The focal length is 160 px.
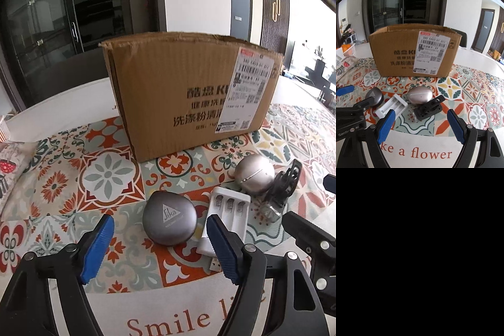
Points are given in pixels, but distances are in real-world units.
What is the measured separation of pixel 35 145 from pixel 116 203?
22.4 cm

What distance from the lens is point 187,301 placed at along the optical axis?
0.11m

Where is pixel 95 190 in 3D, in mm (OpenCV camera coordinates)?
(-96, 30, 193)

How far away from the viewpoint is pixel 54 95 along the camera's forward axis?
17.63 inches

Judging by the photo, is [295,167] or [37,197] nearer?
[295,167]

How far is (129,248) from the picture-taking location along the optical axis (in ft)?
0.49

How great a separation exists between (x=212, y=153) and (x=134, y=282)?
0.20 metres

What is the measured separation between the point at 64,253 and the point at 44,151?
0.923ft

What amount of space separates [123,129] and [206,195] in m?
0.18

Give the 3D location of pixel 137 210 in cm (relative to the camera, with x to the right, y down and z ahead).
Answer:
(-3.5, 4.9, 17.6)

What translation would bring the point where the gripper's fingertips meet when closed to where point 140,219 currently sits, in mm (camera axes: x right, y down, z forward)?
(-24, 16, 41)

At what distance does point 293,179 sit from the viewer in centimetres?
14.5

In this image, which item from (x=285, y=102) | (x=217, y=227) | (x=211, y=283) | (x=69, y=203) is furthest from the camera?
(x=285, y=102)

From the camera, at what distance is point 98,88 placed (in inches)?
16.21

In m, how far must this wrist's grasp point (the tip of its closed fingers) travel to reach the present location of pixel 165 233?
0.02

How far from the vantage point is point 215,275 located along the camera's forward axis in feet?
0.42

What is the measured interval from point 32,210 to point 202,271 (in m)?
0.25

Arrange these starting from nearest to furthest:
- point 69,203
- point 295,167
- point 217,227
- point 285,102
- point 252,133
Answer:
point 217,227 → point 295,167 → point 69,203 → point 252,133 → point 285,102

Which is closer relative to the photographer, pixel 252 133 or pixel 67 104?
pixel 252 133

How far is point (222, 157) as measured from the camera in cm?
22.3

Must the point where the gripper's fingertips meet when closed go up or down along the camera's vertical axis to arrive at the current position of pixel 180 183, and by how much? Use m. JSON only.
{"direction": "up", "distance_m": 0.021}

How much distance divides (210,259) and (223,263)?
0.241ft

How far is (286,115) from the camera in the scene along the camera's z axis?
313mm

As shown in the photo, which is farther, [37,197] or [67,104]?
[67,104]

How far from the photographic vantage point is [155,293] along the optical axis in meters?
0.12

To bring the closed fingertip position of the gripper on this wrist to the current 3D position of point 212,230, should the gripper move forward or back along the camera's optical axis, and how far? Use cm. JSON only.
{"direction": "back", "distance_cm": 2.5}

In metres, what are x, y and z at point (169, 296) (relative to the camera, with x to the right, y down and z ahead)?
(0.003, 0.124, 0.117)
